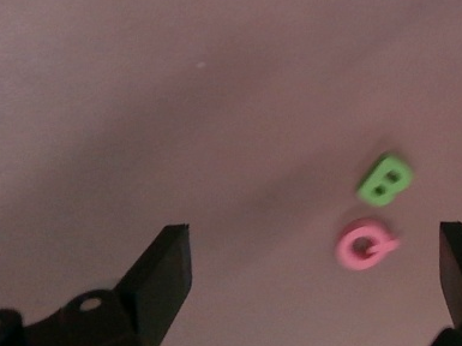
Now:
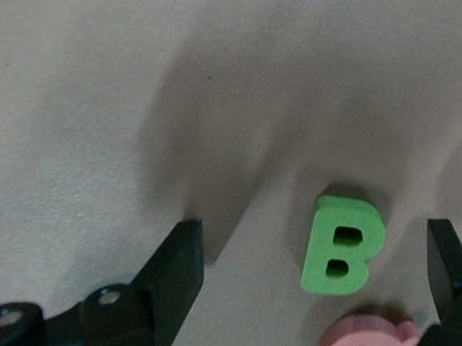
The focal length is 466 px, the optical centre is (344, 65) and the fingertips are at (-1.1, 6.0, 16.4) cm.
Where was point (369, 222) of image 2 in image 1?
[405, 174]
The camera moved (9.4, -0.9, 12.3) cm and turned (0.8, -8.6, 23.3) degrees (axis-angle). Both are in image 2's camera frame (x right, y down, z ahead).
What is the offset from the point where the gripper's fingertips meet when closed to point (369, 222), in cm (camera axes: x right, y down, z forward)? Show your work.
In image 1: (405, 174)
Lens distortion: small
Without the rotation = (405, 174) rotated by (-0.8, 8.6, -23.3) degrees = (518, 136)
Disparity in x = 518 - 369 = 149 px
Pixels from centre = 518 - 344 = 174 px
Depth = (focal length · move right - pixels from centre · move ahead) / disparity = (466 · 9.4 - 174 · 12.3) / 149 = (4380.4 - 2140.2) / 149 = 2240.2 / 149 = 15.0 cm
Right of the camera = (x - centre x) · depth / focal length = (369 - 344) · 15.0 / 466 = 0.8 cm
Down from the camera = (y - centre y) · depth / focal length = (222 - 65) · 15.0 / 466 = 5.1 cm
Offset = (right, down, depth) - fingertips = (0.8, 5.1, 15.0) - (-1.1, 6.0, 16.4) = (1.9, -0.9, -1.4) cm
Between the fingers? maybe
